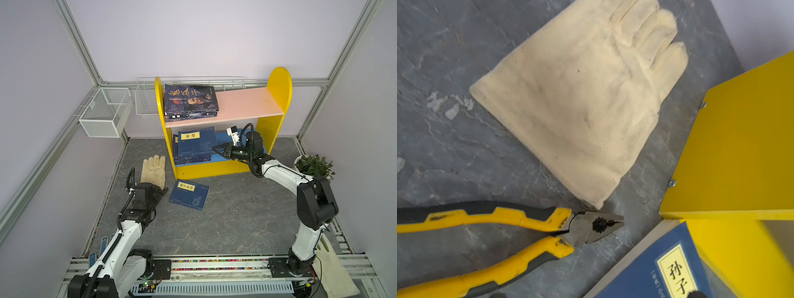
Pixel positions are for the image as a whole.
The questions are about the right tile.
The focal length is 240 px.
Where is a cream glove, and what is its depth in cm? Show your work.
Pixel: (580, 96)
Opposite edges: (545, 25), (652, 130)
Size in pixels = √((652 - 545)² + (130 - 25)²) = 150 px
Real size ≈ 13.6 cm
Distance from the camera = focal length · real size / size in pixels = 240 · 13.6 / 150 = 21.8 cm
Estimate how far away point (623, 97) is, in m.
0.239
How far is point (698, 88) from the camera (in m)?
0.336
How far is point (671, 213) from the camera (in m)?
0.244
